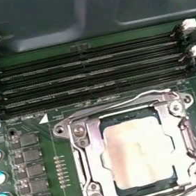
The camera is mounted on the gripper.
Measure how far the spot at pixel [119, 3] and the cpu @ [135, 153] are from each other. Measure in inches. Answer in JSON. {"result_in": 3.8}
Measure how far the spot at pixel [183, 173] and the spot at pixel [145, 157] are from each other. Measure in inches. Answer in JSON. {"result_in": 1.1}
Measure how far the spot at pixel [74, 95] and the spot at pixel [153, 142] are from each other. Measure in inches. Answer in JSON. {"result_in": 2.5}
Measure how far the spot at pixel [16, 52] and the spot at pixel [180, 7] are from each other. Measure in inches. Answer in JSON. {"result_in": 4.9}
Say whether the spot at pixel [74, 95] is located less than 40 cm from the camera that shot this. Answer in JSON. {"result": true}
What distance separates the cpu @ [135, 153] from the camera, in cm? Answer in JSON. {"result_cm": 18.0}
